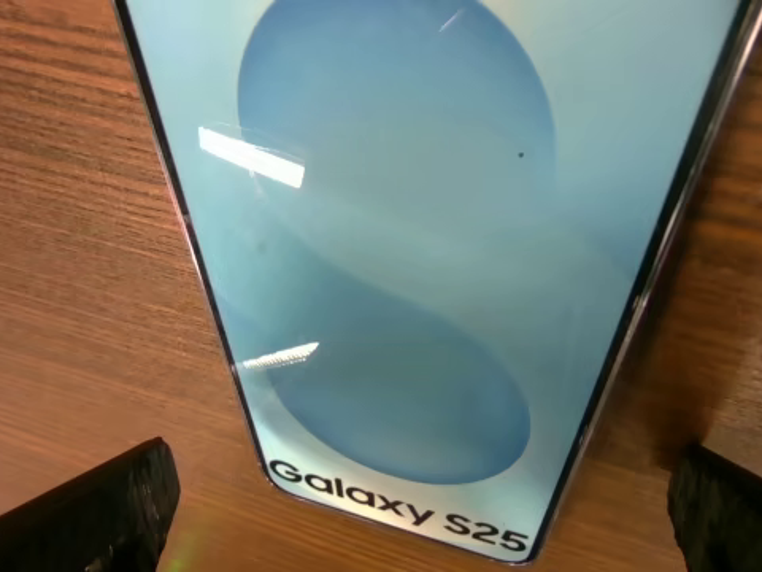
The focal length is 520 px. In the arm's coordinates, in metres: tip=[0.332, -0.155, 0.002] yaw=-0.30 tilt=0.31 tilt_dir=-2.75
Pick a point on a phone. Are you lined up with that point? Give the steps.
Phone: pixel (434, 153)
Going straight down, the gripper lands at: (436, 439)
Error right in the image ≈ -0.001 m
Error up in the image ≈ 0.058 m
Image right, in the arm's axes = (cos(yaw), sin(yaw)) = (cos(-0.30), sin(-0.30)) = (0.955, -0.296)
Image up, in the arm's axes = (-sin(yaw), cos(yaw)) = (0.296, 0.955)
Move = error right · image right + error up · image up = -0.001 · (0.955, -0.296) + 0.058 · (0.296, 0.955) = (0.016, 0.056) m
Goal = tip + move = (0.332, -0.155) + (0.016, 0.056) = (0.348, -0.099) m
Distance to move = √(0.016² + 0.056²) = 0.058 m
Lined up (within 0.02 m)? 0.058 ≥ 0.02, so no
